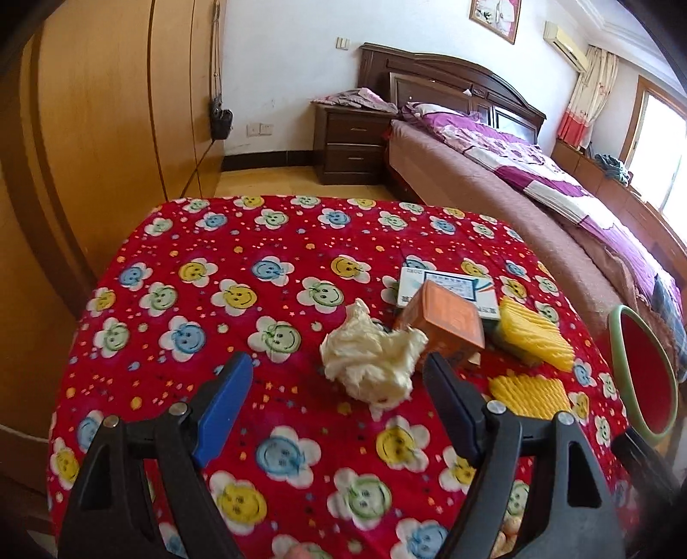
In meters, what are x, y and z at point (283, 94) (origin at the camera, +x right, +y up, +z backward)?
(-0.371, 1.238, -1.371)

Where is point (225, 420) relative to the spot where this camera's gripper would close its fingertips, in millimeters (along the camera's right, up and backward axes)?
(-42, -15, 50)

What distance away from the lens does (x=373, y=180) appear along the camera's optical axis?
5.396 ft

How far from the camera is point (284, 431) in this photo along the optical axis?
0.462 feet

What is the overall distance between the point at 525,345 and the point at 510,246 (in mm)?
217

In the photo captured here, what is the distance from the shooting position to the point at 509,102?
163.0 centimetres

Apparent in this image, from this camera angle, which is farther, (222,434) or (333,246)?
(333,246)

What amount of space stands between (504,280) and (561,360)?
0.132m

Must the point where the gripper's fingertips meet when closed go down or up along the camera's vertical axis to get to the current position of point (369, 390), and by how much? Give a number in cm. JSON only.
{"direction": "down", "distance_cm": 2.4}

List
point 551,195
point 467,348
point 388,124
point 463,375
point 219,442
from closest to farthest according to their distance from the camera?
point 219,442
point 467,348
point 463,375
point 551,195
point 388,124

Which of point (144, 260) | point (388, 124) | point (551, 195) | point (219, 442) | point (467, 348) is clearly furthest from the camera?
point (388, 124)

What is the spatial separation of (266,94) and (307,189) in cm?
73.6

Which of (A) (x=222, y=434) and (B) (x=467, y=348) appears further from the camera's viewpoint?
(B) (x=467, y=348)

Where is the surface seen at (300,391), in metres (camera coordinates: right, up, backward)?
(-0.026, -0.070, -0.162)

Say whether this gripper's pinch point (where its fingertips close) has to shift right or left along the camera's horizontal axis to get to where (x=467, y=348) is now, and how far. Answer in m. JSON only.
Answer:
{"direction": "right", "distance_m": 0.081}

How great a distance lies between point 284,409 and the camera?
0.151 meters

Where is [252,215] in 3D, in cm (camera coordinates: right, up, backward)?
(-10.4, 8.2, -29.5)

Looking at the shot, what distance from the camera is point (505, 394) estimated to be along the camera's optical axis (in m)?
0.154

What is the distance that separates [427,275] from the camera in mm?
224

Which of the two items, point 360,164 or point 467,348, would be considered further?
point 360,164

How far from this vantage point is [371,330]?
15.7 centimetres

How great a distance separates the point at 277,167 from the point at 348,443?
1.901 metres

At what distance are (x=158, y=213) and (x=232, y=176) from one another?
1.545 m

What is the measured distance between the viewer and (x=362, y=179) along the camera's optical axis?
1.618 metres

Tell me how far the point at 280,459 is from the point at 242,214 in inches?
10.41

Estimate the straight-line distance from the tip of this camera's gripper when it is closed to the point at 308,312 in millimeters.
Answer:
82

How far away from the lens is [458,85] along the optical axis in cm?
148.9
